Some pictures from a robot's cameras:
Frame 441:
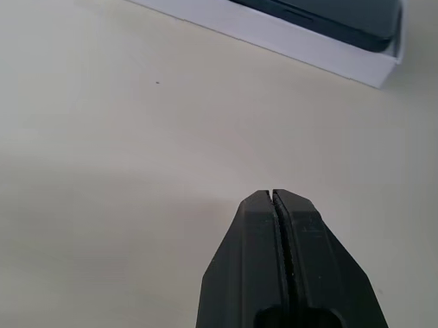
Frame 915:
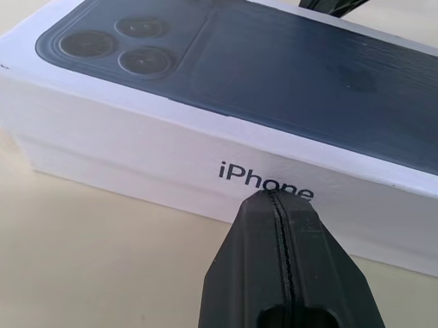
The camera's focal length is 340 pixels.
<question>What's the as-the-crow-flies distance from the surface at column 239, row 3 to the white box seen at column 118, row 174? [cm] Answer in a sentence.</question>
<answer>distance from the surface at column 239, row 3 to the white box seen at column 118, row 174 is roughly 9 cm</answer>
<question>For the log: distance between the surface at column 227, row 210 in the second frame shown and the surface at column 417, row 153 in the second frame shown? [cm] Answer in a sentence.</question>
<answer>Measured point to point, the surface at column 227, row 210 in the second frame shown and the surface at column 417, row 153 in the second frame shown are 6 cm apart.</answer>
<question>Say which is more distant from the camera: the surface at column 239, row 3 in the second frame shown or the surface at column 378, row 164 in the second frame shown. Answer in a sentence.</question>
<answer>Ranking the surface at column 239, row 3 in the second frame shown and the surface at column 378, row 164 in the second frame shown by depth, the farther comes out as the surface at column 239, row 3 in the second frame shown.</answer>
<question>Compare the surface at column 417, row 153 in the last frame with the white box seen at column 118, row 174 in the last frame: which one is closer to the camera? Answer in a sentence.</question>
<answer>Checking the surface at column 417, row 153 in the last frame against the white box seen at column 118, row 174 in the last frame, the one with less depth is the surface at column 417, row 153 in the last frame.</answer>
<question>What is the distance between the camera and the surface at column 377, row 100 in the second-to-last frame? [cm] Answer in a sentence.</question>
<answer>The distance from the camera to the surface at column 377, row 100 in the second-to-last frame is 19 cm.</answer>
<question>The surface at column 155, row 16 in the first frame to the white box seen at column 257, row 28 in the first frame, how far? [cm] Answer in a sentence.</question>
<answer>The straight-line distance between the surface at column 155, row 16 in the first frame and the white box seen at column 257, row 28 in the first frame is 6 cm.</answer>
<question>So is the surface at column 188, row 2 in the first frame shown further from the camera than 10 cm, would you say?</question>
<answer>yes</answer>
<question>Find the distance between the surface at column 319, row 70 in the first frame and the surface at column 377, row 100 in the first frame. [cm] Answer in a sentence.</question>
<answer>The actual distance between the surface at column 319, row 70 in the first frame and the surface at column 377, row 100 in the first frame is close to 4 cm.</answer>
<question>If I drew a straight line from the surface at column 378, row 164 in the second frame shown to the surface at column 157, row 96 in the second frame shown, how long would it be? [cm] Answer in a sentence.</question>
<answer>A straight line from the surface at column 378, row 164 in the second frame shown to the surface at column 157, row 96 in the second frame shown would be 6 cm long.</answer>
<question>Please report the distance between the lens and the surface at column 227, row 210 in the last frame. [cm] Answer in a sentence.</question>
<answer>The camera is separated from the surface at column 227, row 210 in the last frame by 11 cm.</answer>
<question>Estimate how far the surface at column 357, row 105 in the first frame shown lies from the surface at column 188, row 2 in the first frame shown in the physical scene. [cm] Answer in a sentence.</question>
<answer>The surface at column 188, row 2 in the first frame shown and the surface at column 357, row 105 in the first frame shown sit about 11 cm from each other.</answer>
